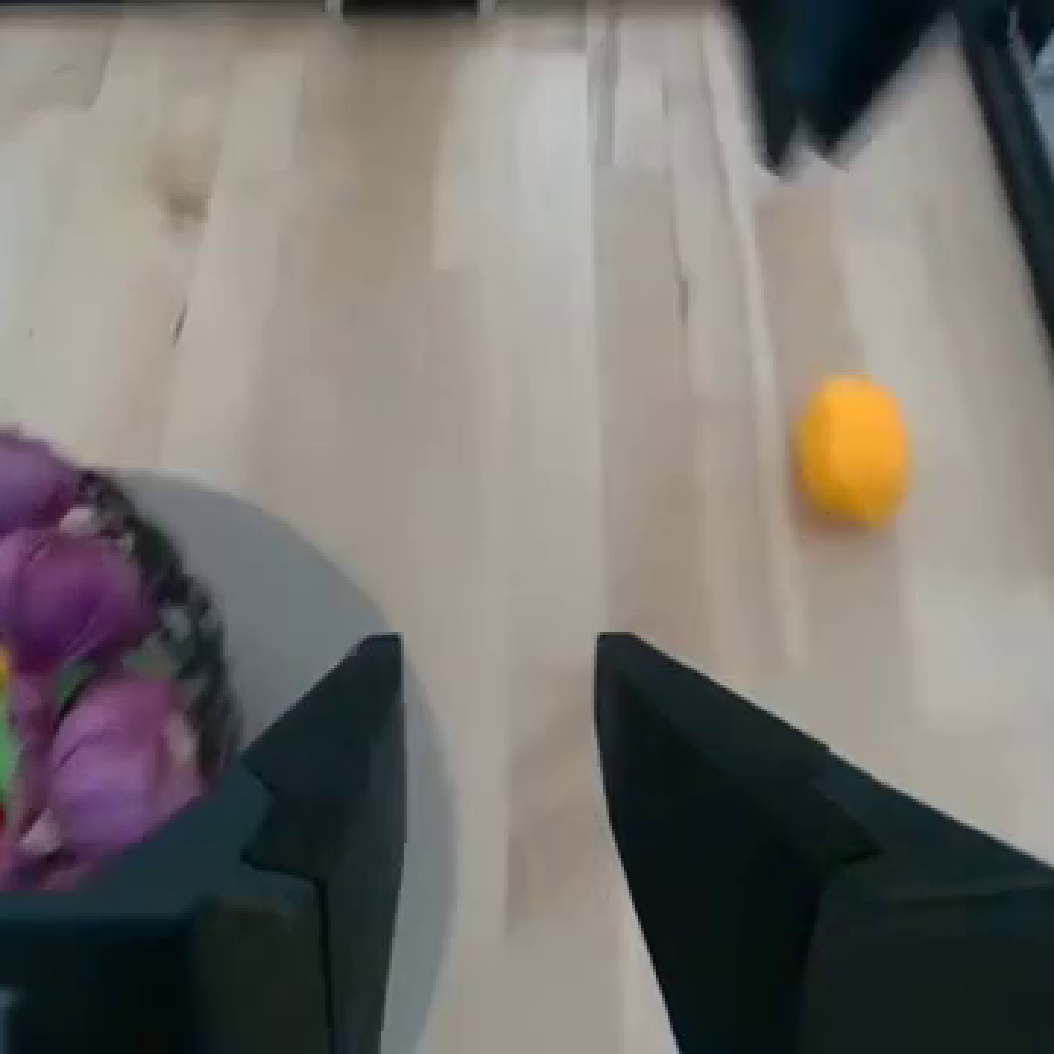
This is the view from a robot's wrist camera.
[request] If you covered the half of the photo that does show the yellow lemon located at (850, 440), which half would stay visible, right or left?
[reply] left
[request] Say someone nudges the yellow lemon straight toward the middle of the picture. Would it slide left or right?
[reply] left
